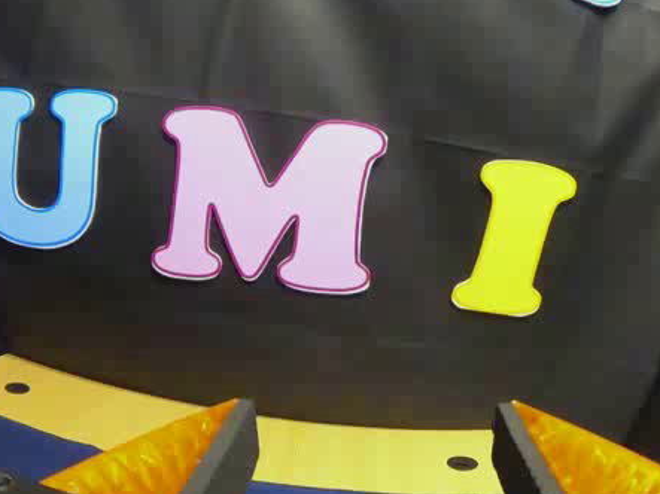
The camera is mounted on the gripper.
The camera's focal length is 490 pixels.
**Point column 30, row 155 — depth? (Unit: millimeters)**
728

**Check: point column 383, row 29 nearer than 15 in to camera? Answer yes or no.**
no

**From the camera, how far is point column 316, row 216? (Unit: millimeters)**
708

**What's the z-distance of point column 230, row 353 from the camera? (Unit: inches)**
30.5

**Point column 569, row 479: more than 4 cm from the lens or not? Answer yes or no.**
yes

